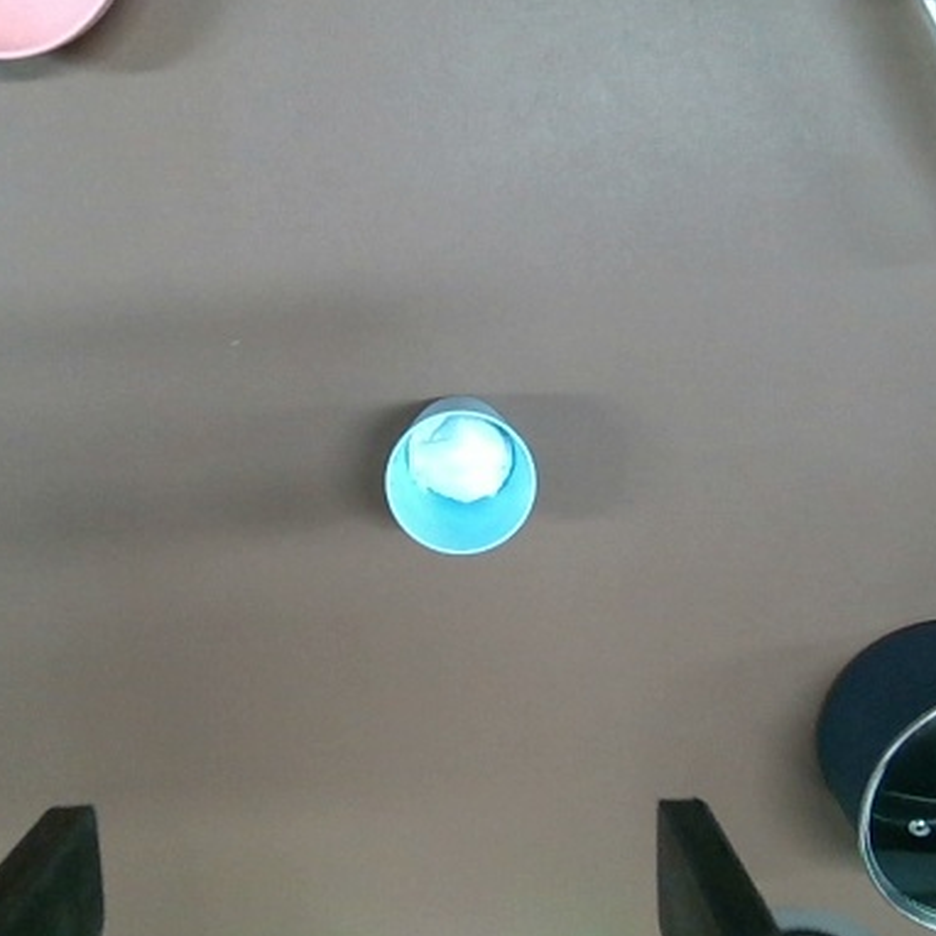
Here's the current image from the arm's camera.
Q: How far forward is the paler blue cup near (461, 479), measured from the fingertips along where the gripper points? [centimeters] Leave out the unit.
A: 38.9
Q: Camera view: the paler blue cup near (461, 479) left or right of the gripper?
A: right
